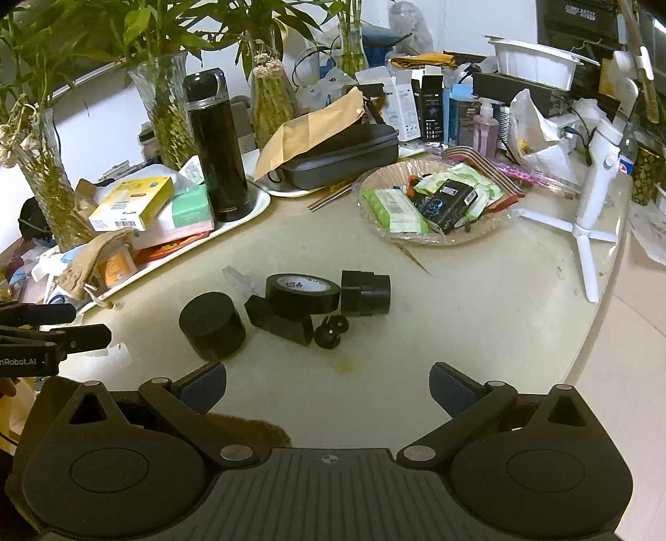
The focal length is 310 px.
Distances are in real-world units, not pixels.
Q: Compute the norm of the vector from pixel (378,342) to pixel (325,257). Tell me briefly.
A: Looks like 14.3 cm.
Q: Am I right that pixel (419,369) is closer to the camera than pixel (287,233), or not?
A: Yes.
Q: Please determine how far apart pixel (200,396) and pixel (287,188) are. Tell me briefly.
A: roughly 45.7 cm
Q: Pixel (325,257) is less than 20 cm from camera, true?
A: No.
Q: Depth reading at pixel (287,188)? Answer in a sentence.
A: Its depth is about 50.7 cm.
